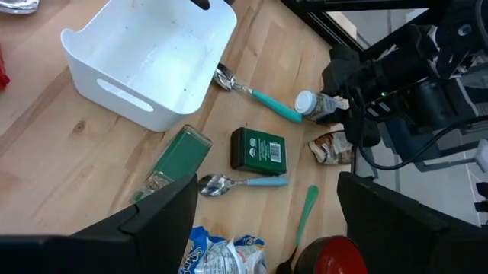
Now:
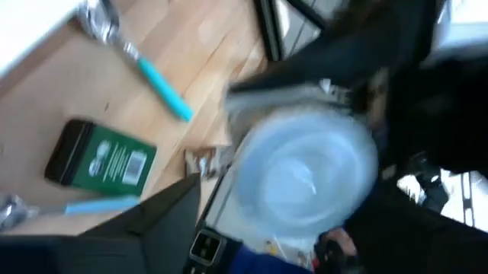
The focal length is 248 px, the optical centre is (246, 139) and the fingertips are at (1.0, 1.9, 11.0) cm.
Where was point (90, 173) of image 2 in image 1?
[251, 156]
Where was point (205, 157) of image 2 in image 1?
[326, 142]
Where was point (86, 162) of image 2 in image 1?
[247, 149]
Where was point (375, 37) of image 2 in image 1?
out of view
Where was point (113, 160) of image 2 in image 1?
[261, 148]
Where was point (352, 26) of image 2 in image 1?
out of view
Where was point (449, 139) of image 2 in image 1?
out of view
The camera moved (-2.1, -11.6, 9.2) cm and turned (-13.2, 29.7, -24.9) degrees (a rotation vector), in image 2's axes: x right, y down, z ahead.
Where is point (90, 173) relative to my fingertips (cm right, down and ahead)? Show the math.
Match in image 1: (251, 156)
Lens distortion: small
Without the rotation = (251, 156) rotated by (13.2, -29.7, 24.9) degrees = (119, 67)
Parallax in y = 67 - 173 = -106 px
Pixels from centre = 67 - 139 = -72 px
Depth = (focal length * move down - pixels from centre * move ahead) / parallax = (248 * (-11.6) - (-72) * 9.2) / (-106) = (-2876.8 - (-662.4)) / (-106) = -2214.4 / (-106) = 20.9 cm
Right of the camera ~ -13.3 cm
Down from the camera ~ 3.0 cm
Offset = (right, down, depth) - fingertips = (-13.3, 3.0, 20.9) - (1.0, 1.9, 11.0) = (-14.3, 1.1, 9.9) cm
If I closed now, would that point be between the fingertips? no
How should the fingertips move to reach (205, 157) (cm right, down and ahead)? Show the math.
Match in image 1: (326, 142)
Lens distortion: small
Without the rotation = (326, 142) rotated by (13.2, -29.7, 24.9) degrees = (202, 91)
Parallax in y = 91 - 157 = -66 px
Pixels from centre = 91 - 139 = -48 px
Depth = (focal length * move down - pixels from centre * move ahead) / parallax = (248 * (-11.6) - (-48) * 9.2) / (-66) = (-2876.8 - (-441.6)) / (-66) = -2435.2 / (-66) = 36.9 cm
Right of the camera = (x - centre x) * depth / focal length = (205 - 246) * 36.9 / 248 = -6.1 cm
Down from the camera = (y - centre y) * depth / focal length = (157 - 139) * 36.9 / 248 = 2.7 cm
Offset = (right, down, depth) - fingertips = (-6.1, 2.7, 36.9) - (1.0, 1.9, 11.0) = (-7.1, 0.8, 25.9) cm
If I closed now, would that point be between the fingertips? no
